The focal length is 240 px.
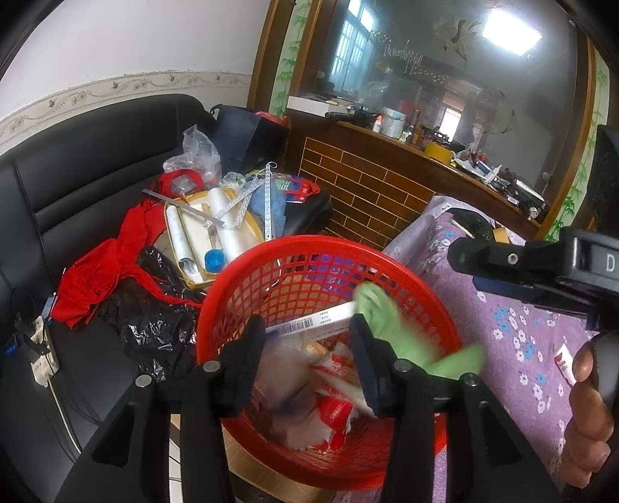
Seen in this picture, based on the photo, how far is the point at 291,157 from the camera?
1050mm

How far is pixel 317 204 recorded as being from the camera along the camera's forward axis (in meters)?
0.892

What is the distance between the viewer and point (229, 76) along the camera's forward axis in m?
1.009

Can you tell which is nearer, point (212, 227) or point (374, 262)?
point (374, 262)

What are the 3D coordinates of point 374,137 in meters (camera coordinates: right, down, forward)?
(0.251, -0.457, 0.788)

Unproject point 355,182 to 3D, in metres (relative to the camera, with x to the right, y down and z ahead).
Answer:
(0.194, -0.308, 0.923)

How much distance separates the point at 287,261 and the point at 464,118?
1.011 m

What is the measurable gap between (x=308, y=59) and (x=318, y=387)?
3.830 ft

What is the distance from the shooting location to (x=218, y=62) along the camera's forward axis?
2.897ft

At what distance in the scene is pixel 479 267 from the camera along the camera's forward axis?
0.097m

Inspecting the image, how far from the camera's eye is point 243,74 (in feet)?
3.522

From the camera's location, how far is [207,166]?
0.727 metres

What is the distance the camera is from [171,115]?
0.690m

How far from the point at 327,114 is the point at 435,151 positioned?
424mm

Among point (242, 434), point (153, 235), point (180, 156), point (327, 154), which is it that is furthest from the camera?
point (327, 154)

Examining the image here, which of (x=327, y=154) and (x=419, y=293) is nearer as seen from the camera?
(x=419, y=293)

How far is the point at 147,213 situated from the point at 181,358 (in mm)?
490

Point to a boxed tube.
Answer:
(313, 321)
